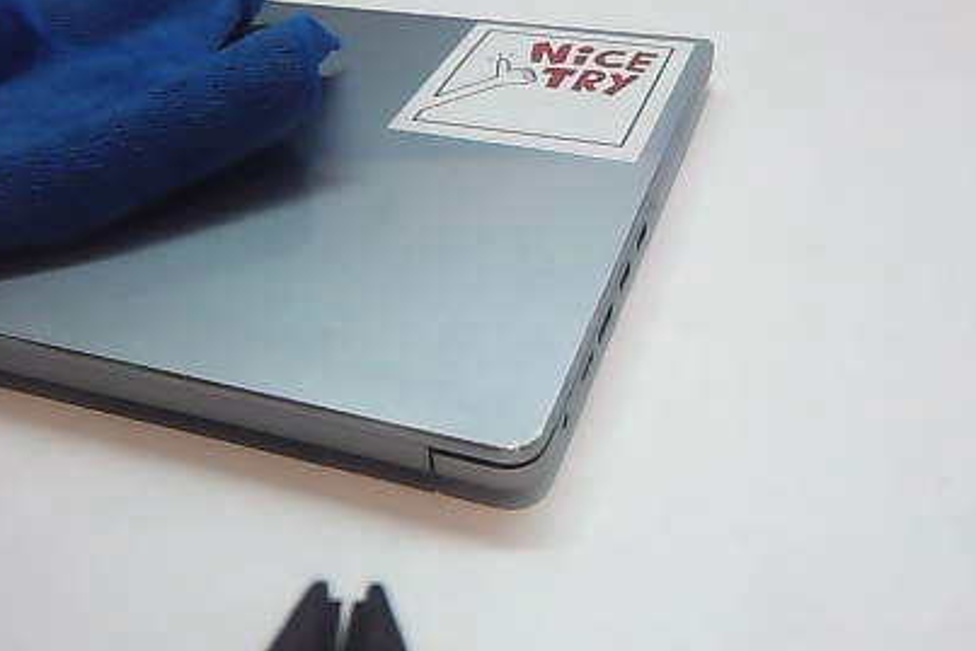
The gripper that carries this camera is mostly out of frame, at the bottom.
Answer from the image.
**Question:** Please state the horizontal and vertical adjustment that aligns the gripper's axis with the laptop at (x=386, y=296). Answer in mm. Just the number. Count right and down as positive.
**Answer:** (-14, 104)

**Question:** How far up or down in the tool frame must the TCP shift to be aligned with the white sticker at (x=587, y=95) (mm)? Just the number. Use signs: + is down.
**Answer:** 94

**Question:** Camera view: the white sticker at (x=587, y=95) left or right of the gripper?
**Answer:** right

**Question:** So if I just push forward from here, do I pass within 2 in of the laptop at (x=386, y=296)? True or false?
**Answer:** False

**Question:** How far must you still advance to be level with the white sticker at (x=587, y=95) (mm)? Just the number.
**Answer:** 300

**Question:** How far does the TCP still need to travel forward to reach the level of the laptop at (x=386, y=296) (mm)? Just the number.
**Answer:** 190

